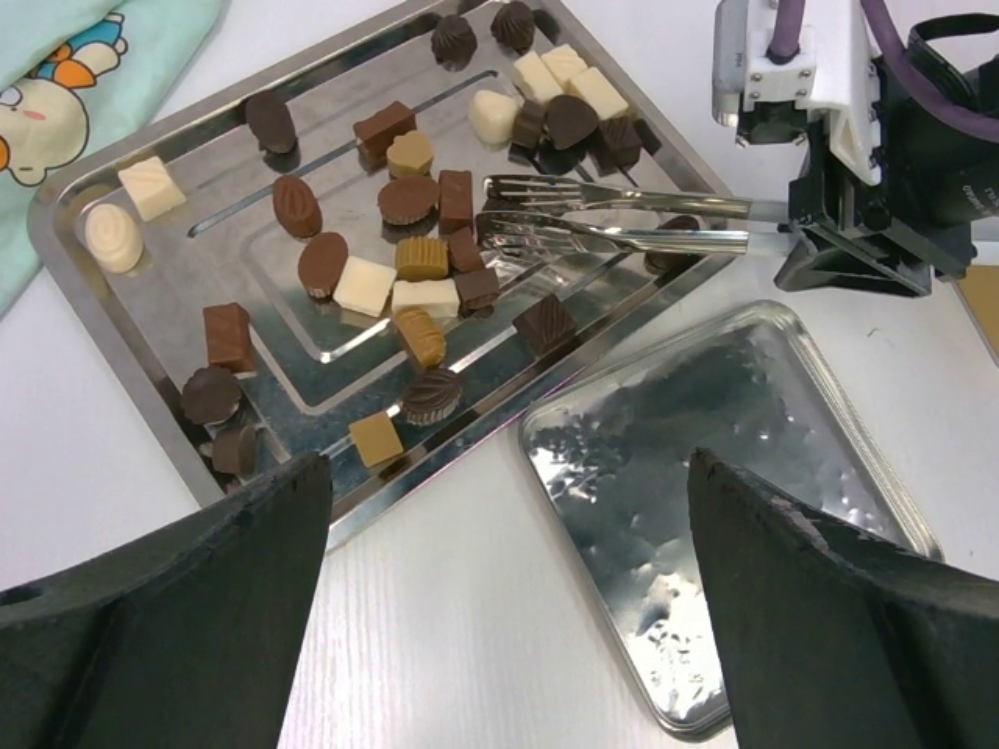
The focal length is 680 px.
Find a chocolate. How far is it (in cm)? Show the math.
Location: (297, 206)
Edge pixels: (280, 176), (310, 236)
Size in the image = sqrt((310 - 280)**2 + (236 - 176)**2) = 67 px
Actual size ~ 3.8 cm
Depth = focal length * actual size / size in the image = 680 * 3.8 / 67 = 38.6 cm
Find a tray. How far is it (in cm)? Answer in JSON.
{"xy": [728, 390], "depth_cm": 38.5}
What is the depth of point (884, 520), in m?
0.374
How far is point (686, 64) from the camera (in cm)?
45.3
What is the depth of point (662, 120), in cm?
42.4
